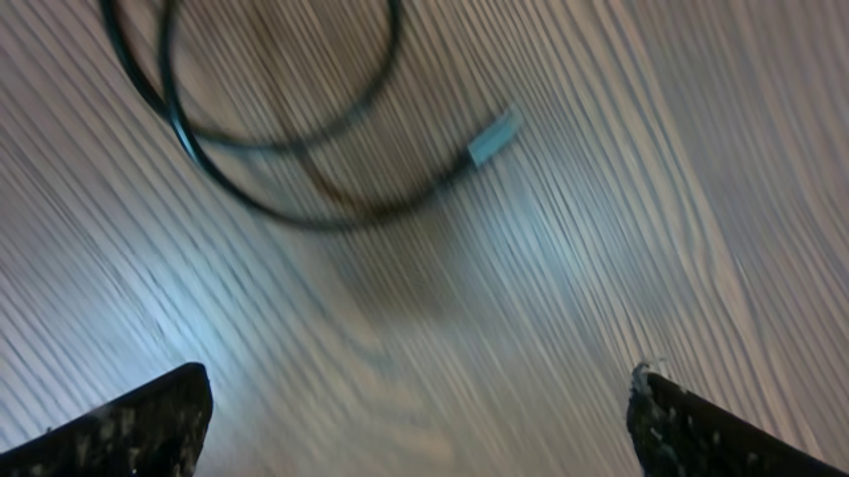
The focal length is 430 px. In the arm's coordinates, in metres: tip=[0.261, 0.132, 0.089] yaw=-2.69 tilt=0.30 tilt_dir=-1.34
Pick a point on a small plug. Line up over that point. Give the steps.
Small plug: at (496, 137)
Spot straight below the gripper: (408, 279)
Gap right in the image ≈ 0.037 m
Gap up in the image ≈ 0.063 m
Image right, in the arm's axes = (cos(yaw), sin(yaw)) = (cos(-2.69), sin(-2.69)) = (-0.900, -0.436)
Image up, in the arm's axes = (-sin(yaw), cos(yaw)) = (0.436, -0.900)
Move = gap right * image right + gap up * image up = 0.037 * (-0.900, -0.436) + 0.063 * (0.436, -0.900) = (-0.006, -0.073) m
Goal = tip + move = (0.261, 0.132) + (-0.006, -0.073) = (0.255, 0.059) m
Distance to move = sqrt((-0.006)^2 + (-0.073)^2) = 0.073 m
Lined up before the move (within 0.02 m)? 0.073 >= 0.02, so no
